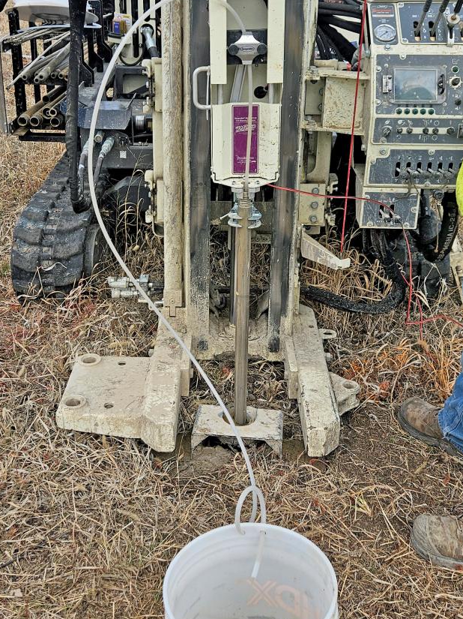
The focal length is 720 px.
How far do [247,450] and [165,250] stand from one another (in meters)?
0.81

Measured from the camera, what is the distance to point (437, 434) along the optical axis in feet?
8.75

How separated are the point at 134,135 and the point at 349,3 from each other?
51.5 inches

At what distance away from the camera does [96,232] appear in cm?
351

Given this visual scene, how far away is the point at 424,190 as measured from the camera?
2948mm

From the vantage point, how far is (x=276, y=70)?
2117 millimetres

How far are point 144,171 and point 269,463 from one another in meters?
1.84

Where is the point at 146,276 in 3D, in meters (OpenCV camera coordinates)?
(-0.38, -0.15, 3.25)

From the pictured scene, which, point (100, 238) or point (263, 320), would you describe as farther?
point (100, 238)

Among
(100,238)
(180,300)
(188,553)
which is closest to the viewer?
(188,553)

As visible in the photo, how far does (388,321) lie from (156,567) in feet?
5.39

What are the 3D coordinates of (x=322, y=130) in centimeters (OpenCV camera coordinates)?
(37, -72, 287)

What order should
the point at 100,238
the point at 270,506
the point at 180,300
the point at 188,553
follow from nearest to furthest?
the point at 188,553
the point at 270,506
the point at 180,300
the point at 100,238

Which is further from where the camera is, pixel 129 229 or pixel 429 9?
pixel 129 229

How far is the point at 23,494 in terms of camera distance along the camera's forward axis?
2.40m

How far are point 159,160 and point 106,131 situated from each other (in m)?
1.05

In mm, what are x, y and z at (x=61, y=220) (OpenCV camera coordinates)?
(-813, -428, 3403)

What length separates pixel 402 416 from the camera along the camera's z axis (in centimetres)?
275

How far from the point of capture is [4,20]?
9073 millimetres

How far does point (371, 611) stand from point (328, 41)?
103 inches

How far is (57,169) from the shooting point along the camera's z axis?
4015mm

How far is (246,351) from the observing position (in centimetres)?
237

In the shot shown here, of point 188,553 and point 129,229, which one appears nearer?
point 188,553
